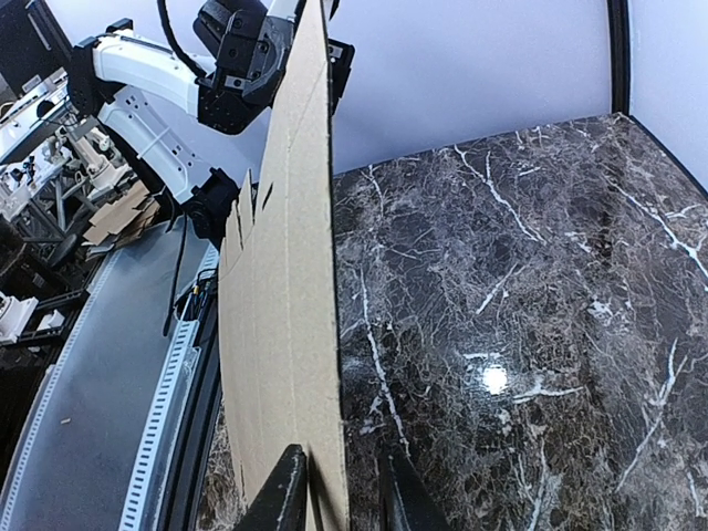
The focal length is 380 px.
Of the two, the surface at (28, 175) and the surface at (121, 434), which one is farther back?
the surface at (28, 175)
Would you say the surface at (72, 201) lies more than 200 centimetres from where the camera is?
yes
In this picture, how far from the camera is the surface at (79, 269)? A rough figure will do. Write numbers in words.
two hundred nineteen centimetres
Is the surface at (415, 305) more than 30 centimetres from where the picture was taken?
yes
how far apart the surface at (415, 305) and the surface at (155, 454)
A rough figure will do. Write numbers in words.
thirty-nine centimetres
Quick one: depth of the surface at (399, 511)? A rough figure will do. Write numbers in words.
six centimetres
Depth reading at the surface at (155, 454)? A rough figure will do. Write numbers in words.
forty-one centimetres
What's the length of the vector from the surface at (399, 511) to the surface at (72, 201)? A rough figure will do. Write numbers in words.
three hundred eighty-four centimetres
